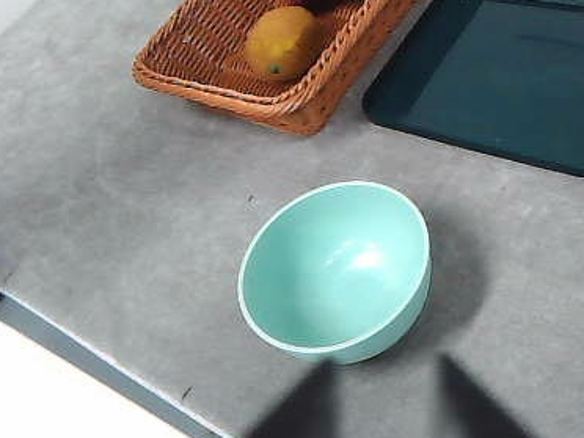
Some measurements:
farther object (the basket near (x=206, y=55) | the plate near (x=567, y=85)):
the basket
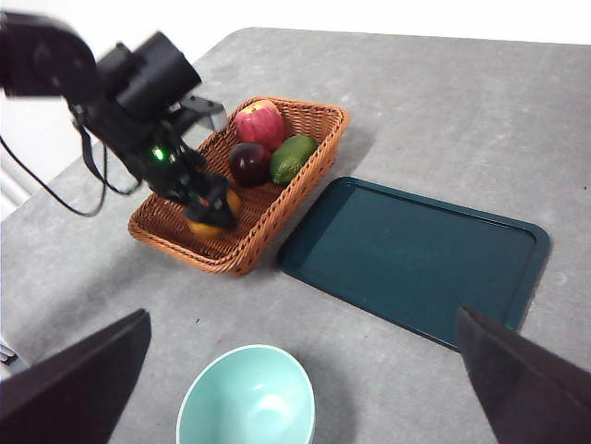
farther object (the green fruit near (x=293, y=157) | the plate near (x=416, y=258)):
the green fruit
